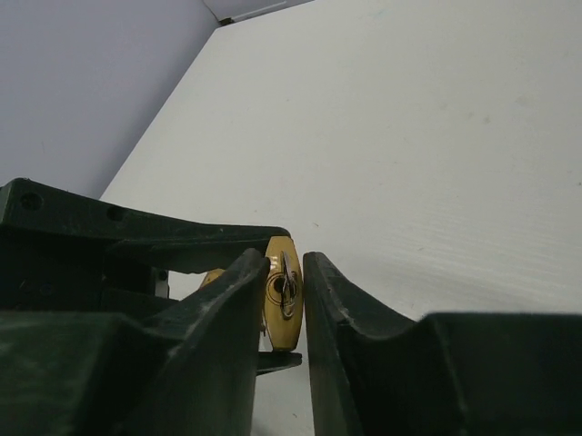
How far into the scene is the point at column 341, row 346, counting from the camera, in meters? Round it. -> Close to 0.07 m.
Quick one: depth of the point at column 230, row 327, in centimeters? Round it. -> The camera is 8 cm from the point at column 230, row 327.
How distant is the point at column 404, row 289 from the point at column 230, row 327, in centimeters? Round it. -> My estimate is 23 cm.
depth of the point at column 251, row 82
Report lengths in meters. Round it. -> Approximately 0.58 m.
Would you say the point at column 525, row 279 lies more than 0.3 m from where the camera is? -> no
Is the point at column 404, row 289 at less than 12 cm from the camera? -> no
